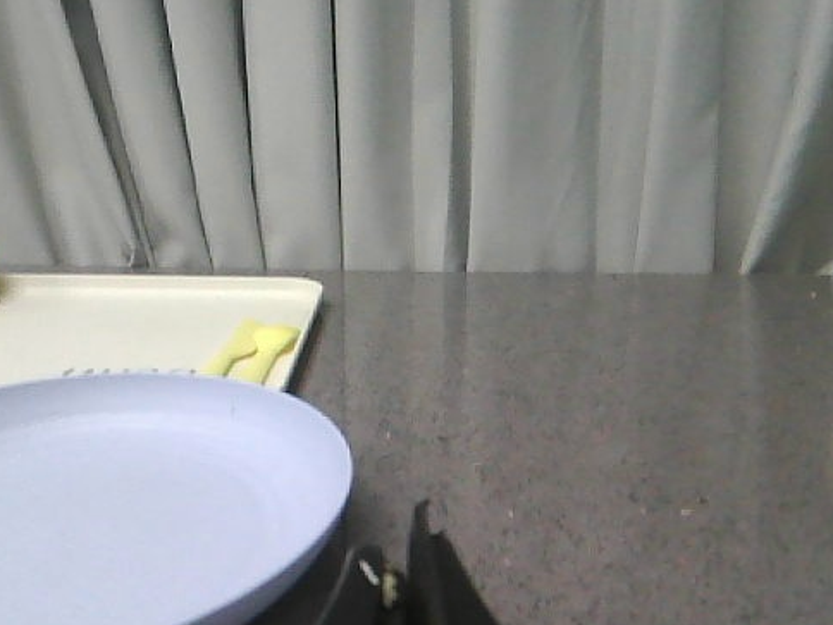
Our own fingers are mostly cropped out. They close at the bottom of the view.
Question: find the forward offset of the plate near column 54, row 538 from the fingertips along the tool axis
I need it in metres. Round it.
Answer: roughly 0.20 m

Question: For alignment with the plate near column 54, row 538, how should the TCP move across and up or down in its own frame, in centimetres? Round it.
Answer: 14 cm left / 11 cm down

